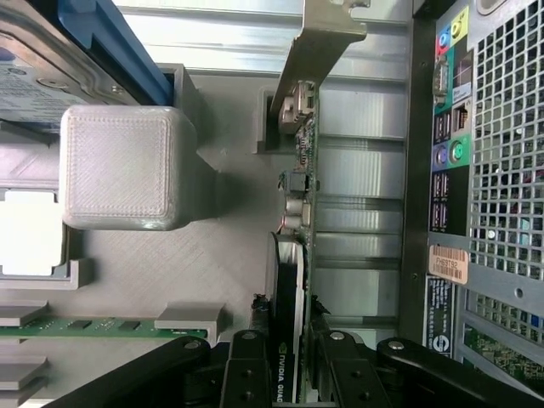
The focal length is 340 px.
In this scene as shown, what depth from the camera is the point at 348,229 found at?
0.736 ft

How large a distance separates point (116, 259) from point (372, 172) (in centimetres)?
17.6

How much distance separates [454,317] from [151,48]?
0.261 metres

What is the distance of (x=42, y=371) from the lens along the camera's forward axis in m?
0.204

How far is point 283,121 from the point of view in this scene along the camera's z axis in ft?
0.525

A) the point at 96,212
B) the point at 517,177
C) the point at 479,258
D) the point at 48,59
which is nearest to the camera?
the point at 96,212

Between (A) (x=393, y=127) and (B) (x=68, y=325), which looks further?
(A) (x=393, y=127)

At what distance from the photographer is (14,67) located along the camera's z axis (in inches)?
4.59

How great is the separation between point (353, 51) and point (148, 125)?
19.2 cm

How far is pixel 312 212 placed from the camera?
14.0 cm

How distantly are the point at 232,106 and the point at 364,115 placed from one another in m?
0.088

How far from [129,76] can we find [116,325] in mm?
146

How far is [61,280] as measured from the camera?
19.9 cm

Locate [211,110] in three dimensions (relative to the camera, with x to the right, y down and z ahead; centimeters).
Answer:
(-3.9, -6.3, 21.6)

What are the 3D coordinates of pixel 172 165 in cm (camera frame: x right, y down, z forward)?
(-2.2, -1.0, 7.6)

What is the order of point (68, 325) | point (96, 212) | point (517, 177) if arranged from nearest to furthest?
point (96, 212) → point (517, 177) → point (68, 325)

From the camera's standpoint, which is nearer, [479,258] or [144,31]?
[479,258]

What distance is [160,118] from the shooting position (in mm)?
76

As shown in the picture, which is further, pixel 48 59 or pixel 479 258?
pixel 479 258

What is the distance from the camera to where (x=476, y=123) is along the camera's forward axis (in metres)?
0.167

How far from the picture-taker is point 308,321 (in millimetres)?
135

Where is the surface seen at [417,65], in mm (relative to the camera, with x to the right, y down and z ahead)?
(92, -90, 208)

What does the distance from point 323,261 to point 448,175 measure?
92 millimetres
